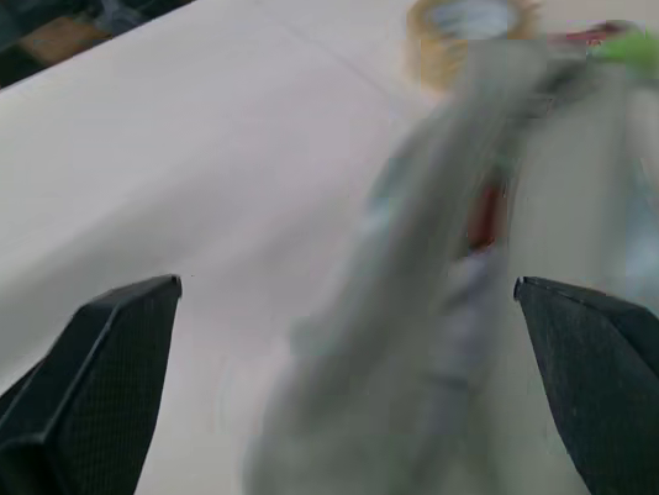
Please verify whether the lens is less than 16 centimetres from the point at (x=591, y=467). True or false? true
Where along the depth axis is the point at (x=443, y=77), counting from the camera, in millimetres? approximately 440 millimetres
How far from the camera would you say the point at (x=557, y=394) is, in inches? approximately 3.5 inches
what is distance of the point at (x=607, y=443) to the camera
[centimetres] approximately 7.4 centimetres
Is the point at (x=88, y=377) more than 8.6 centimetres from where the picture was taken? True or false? false
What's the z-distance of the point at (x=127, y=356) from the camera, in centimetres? approximately 7.2 centimetres
